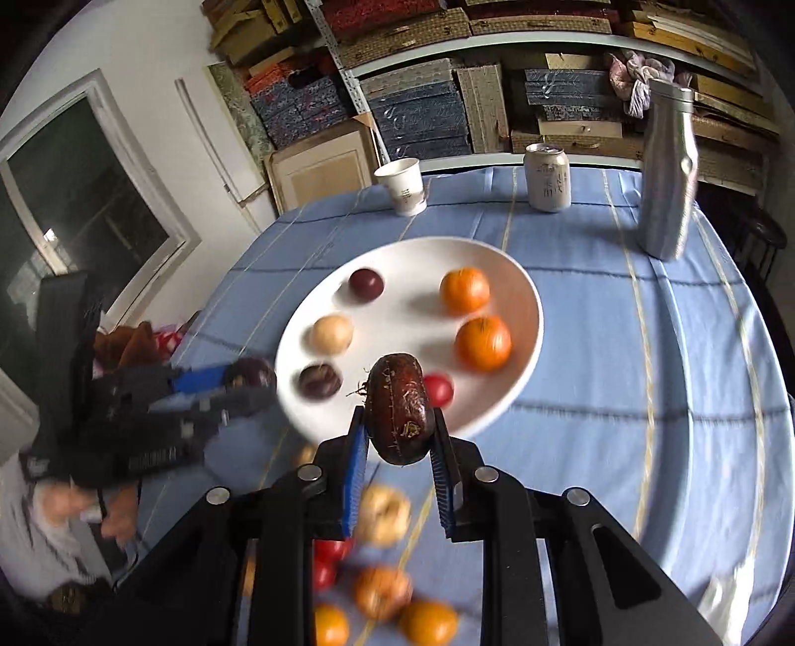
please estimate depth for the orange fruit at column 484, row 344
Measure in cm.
22.2 cm.

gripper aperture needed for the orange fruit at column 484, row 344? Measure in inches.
1.8 in.

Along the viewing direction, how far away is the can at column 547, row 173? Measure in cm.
32.2 cm.

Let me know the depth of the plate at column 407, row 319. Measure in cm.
31.2 cm.

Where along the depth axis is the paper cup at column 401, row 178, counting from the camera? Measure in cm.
41.8 cm.

